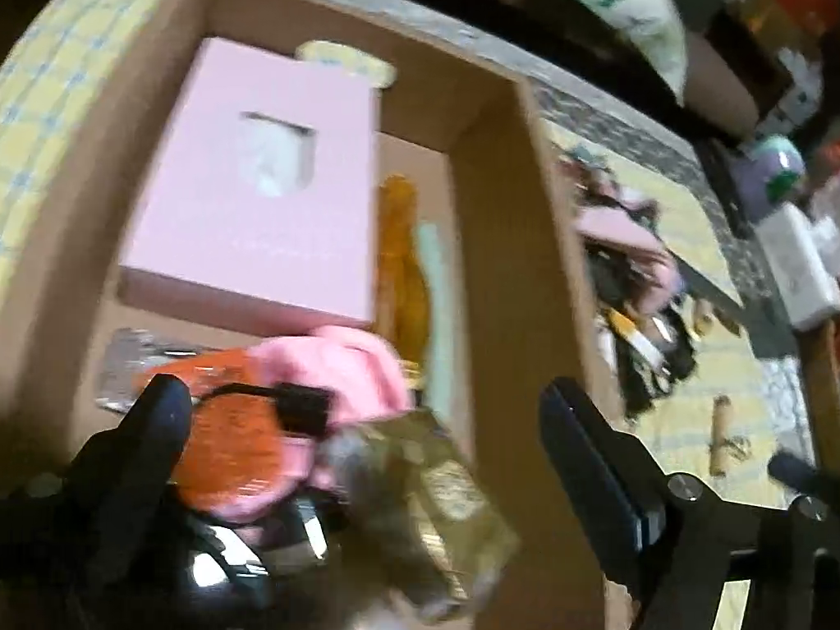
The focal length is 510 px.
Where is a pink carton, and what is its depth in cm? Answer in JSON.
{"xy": [254, 193], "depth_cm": 24.5}
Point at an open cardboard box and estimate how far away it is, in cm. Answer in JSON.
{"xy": [539, 242], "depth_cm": 26.0}
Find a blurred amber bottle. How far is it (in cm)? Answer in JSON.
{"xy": [449, 505], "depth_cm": 16.4}
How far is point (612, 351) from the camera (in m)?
0.341
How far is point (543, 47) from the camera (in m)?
1.023
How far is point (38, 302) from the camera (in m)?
0.132
